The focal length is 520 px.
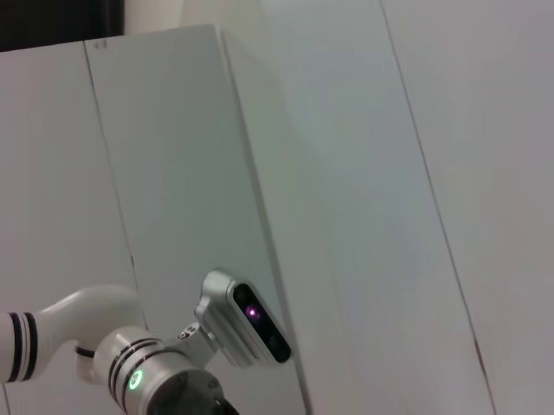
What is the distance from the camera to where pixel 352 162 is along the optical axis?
0.88m

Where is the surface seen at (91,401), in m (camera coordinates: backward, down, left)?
(-1.397, 0.508, 0.505)

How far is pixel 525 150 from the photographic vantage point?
55.0 centimetres

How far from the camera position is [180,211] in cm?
144.6

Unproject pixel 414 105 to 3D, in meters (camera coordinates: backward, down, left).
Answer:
(-0.702, -0.139, -0.175)

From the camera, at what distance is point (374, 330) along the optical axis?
0.95 meters

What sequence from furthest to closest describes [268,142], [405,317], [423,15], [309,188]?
[268,142], [309,188], [405,317], [423,15]

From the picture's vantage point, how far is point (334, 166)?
0.95 meters

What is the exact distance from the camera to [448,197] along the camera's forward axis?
26.70 inches

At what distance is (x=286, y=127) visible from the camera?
1165 millimetres

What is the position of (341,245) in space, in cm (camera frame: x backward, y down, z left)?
(-99.2, 6.9, -11.2)

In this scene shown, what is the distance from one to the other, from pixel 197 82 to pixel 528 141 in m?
1.09

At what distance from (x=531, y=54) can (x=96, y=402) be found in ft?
4.34

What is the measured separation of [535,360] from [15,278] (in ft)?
4.15

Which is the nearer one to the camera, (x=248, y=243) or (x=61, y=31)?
(x=248, y=243)

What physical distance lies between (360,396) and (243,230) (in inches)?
22.60

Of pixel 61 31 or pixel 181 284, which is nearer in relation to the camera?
pixel 181 284

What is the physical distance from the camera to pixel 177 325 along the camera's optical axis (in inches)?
56.11

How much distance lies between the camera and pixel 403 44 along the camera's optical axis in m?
0.69

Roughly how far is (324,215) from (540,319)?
508 mm

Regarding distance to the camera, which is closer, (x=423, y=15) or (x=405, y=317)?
(x=423, y=15)

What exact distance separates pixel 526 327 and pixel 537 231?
0.12 meters

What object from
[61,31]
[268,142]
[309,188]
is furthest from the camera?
[61,31]
